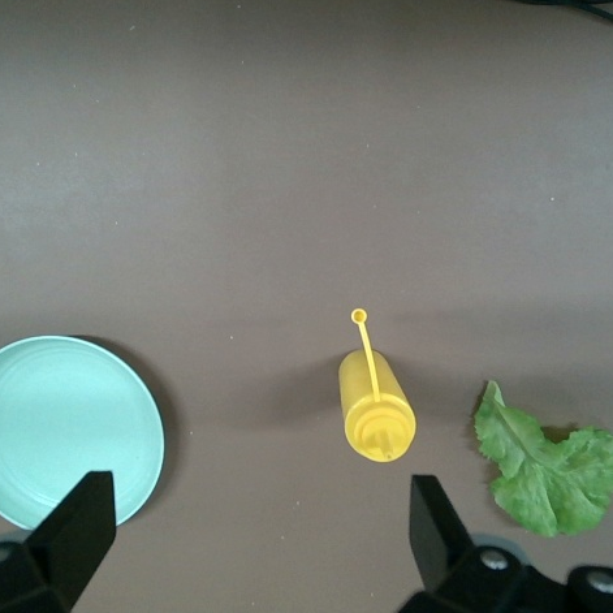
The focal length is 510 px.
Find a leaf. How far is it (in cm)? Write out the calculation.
Pixel: (555, 488)
Endpoints: (480, 442), (609, 498)
Apparent span = √((609 − 480)² + (498 − 442)²) = 141 px
Real span ≈ 13.1 cm
Depth = focal length × real span / apparent span = 510 × 13.1 / 141 = 47.4 cm
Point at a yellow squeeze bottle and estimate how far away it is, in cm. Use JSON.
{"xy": [379, 418], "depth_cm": 32.6}
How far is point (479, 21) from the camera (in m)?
0.43
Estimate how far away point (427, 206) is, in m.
0.45
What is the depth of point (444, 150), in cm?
44.5
